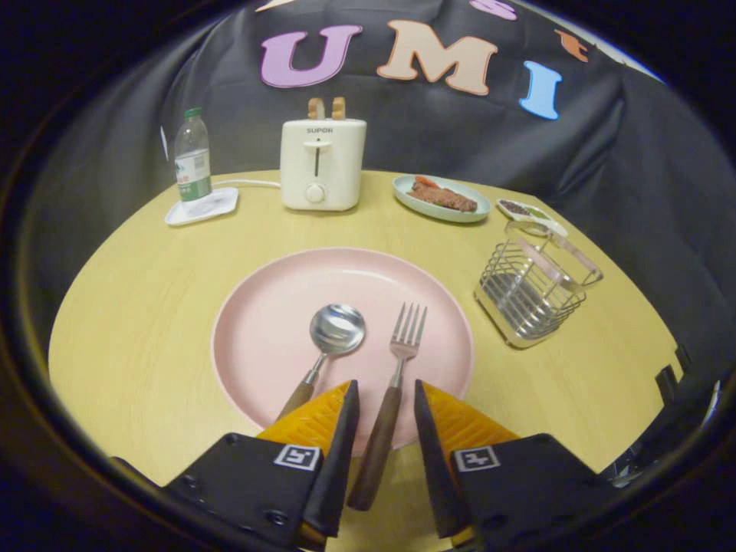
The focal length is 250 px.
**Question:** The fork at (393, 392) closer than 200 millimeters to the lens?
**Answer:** Yes

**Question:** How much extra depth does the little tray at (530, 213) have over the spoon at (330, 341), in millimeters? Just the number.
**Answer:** 295

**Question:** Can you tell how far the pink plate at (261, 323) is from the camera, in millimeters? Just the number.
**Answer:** 199

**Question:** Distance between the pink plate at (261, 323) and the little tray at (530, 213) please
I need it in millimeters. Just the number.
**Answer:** 585

